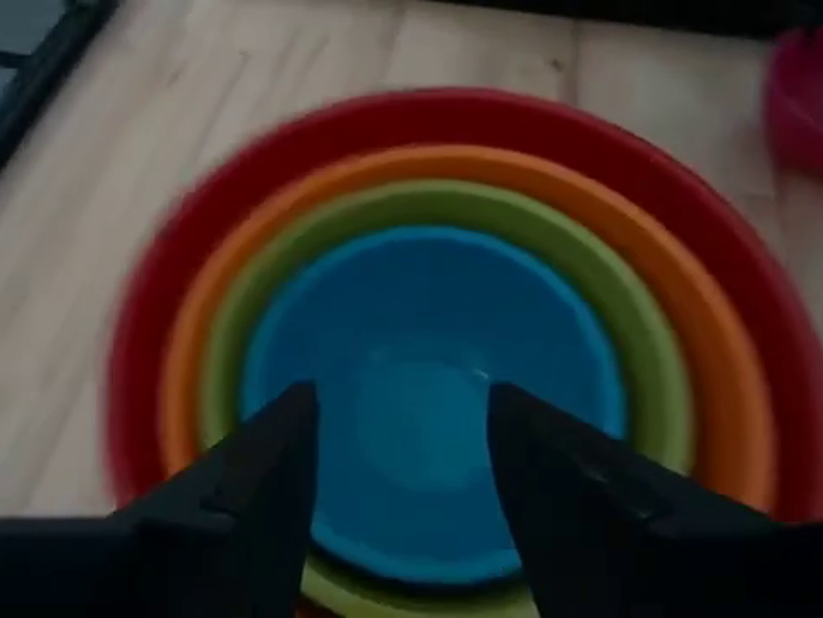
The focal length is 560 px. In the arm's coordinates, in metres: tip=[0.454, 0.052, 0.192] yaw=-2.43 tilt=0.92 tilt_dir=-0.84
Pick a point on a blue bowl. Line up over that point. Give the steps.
Blue bowl: at (426, 315)
Going straight down, the gripper lands at: (400, 546)
Gap right in the image ≈ 0.017 m
Gap up in the image ≈ 0.105 m
Image right, in the arm's axes = (cos(yaw), sin(yaw)) = (cos(-2.43), sin(-2.43)) = (-0.757, -0.653)
Image up, in the arm's axes = (-sin(yaw), cos(yaw)) = (0.653, -0.757)
Move = gap right · image right + gap up · image up = 0.017 · (-0.757, -0.653) + 0.105 · (0.653, -0.757) = (0.056, -0.091) m
Target = tip + move = (0.454, 0.052) + (0.056, -0.091) = (0.510, -0.039) m
Distance to move = √(0.056² + (-0.091)²) = 0.107 m
Lined up to begin with (within 0.02 m)? 0.107 ≥ 0.02, so no
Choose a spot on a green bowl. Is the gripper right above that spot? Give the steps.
Green bowl: at (419, 203)
Going straight down, the gripper lands at: (400, 546)
Gap right in the image ≈ 0.014 m
Gap up in the image ≈ 0.143 m
Image right, in the arm's axes = (cos(yaw), sin(yaw)) = (cos(-2.43), sin(-2.43)) = (-0.757, -0.653)
Image up, in the arm's axes = (-sin(yaw), cos(yaw)) = (0.653, -0.757)
Move = gap right · image right + gap up · image up = 0.014 · (-0.757, -0.653) + 0.143 · (0.653, -0.757) = (0.083, -0.117) m
Target = tip + move = (0.454, 0.052) + (0.083, -0.117) = (0.537, -0.065) m
Distance to move = √(0.083² + (-0.117)²) = 0.143 m
Lined up (within 0.02 m)? 0.143 ≥ 0.02, so no
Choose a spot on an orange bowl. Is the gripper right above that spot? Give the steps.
Orange bowl: at (734, 445)
Going straight down, the gripper lands at: (400, 546)
Gap right in the image ≈ 0.118 m
Gap up in the image ≈ 0.022 m
Image right, in the arm's axes = (cos(yaw), sin(yaw)) = (cos(-2.43), sin(-2.43)) = (-0.757, -0.653)
Image up, in the arm's axes = (-sin(yaw), cos(yaw)) = (0.653, -0.757)
Move = gap right · image right + gap up · image up = 0.118 · (-0.757, -0.653) + 0.022 · (0.653, -0.757) = (-0.075, -0.094) m
Target = tip + move = (0.454, 0.052) + (-0.075, -0.094) = (0.379, -0.042) m
Distance to move = √((-0.075)² + (-0.094)²) = 0.120 m
Lined up (within 0.02 m)? 0.120 ≥ 0.02, so no
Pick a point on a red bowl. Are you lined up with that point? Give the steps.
Red bowl: at (494, 119)
Going straight down, the gripper lands at: (400, 546)
Gap right in the image ≈ 0.051 m
Gap up in the image ≈ 0.177 m
Image right, in the arm's axes = (cos(yaw), sin(yaw)) = (cos(-2.43), sin(-2.43)) = (-0.757, -0.653)
Image up, in the arm's axes = (-sin(yaw), cos(yaw)) = (0.653, -0.757)
Move = gap right · image right + gap up · image up = 0.051 · (-0.757, -0.653) + 0.177 · (0.653, -0.757) = (0.077, -0.167) m
Target = tip + move = (0.454, 0.052) + (0.077, -0.167) = (0.531, -0.115) m
Distance to move = √(0.077² + (-0.167)²) = 0.184 m
Lined up (within 0.02 m)? 0.184 ≥ 0.02, so no
